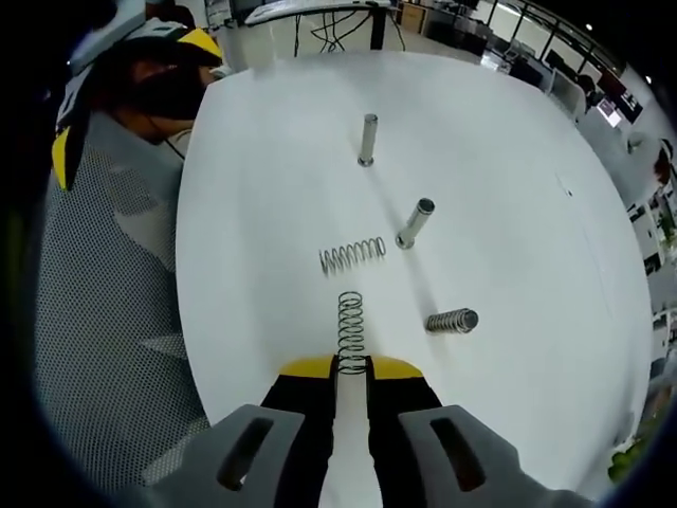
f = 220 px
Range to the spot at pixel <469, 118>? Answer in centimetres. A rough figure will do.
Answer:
27 centimetres
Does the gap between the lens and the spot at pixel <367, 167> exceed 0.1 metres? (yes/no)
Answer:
yes
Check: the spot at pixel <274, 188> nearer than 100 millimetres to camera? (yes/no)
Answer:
no
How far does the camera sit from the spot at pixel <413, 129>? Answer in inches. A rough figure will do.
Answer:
10 inches
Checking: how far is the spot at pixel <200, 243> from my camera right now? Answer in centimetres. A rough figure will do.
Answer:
18 centimetres
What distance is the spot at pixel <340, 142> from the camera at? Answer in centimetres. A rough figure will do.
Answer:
23 centimetres
